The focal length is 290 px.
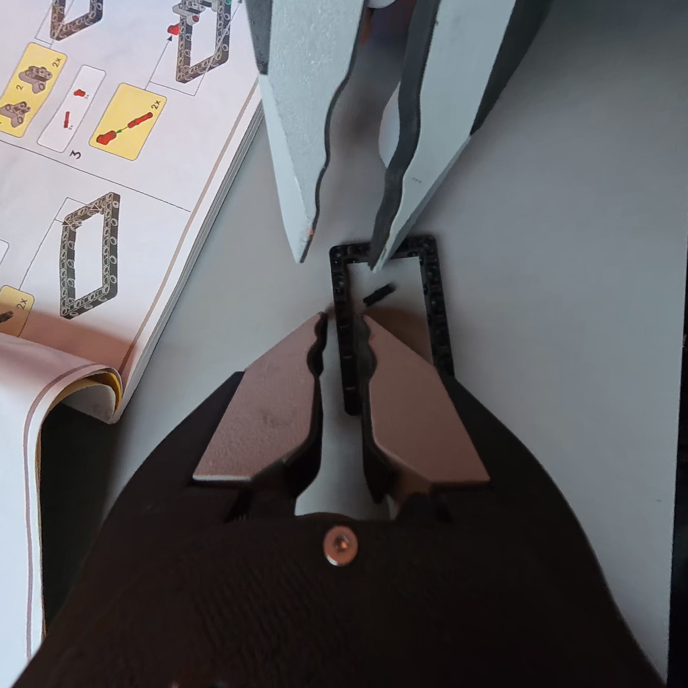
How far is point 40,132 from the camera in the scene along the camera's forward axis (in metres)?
0.16

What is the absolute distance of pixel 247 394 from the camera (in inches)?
3.39

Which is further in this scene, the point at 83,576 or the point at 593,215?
the point at 593,215

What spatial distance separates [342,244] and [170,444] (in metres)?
0.12

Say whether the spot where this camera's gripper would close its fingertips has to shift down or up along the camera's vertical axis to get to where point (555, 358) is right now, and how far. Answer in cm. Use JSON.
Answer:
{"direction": "down", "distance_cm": 2.2}

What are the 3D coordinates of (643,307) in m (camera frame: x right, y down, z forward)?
(0.157, -0.019, 0.151)

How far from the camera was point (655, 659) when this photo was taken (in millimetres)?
134

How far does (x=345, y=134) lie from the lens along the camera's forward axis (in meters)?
0.16

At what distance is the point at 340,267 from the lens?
0.15 m

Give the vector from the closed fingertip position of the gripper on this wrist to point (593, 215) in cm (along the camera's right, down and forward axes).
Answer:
(13.6, -5.4, 0.4)

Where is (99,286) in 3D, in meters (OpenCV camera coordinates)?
(-0.132, -0.031, 0.156)

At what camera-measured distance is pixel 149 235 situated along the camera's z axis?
157 millimetres

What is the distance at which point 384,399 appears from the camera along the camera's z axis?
0.279 ft

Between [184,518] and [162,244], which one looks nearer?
[184,518]

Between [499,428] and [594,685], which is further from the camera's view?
[499,428]

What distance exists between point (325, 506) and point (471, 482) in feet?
0.34

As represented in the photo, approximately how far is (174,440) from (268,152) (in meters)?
0.16

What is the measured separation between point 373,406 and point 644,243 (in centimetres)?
18.3

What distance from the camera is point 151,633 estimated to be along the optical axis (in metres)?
0.04

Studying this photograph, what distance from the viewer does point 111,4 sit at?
0.17 meters

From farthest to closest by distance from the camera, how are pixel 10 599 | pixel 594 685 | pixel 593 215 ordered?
1. pixel 593 215
2. pixel 10 599
3. pixel 594 685

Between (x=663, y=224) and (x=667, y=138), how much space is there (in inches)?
1.97

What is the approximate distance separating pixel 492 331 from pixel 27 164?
0.27 metres

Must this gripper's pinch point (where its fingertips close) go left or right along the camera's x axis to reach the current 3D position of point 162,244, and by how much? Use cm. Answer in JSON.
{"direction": "left", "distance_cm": 9.9}

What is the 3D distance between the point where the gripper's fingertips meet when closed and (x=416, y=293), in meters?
0.04

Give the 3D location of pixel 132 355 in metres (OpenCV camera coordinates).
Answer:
(-0.110, 0.006, 0.150)

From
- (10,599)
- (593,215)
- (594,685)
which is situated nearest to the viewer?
(594,685)
